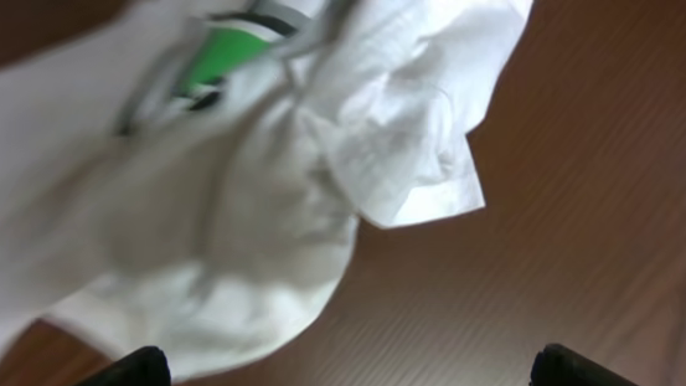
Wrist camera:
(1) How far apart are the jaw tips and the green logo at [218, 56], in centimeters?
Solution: about 16 centimeters
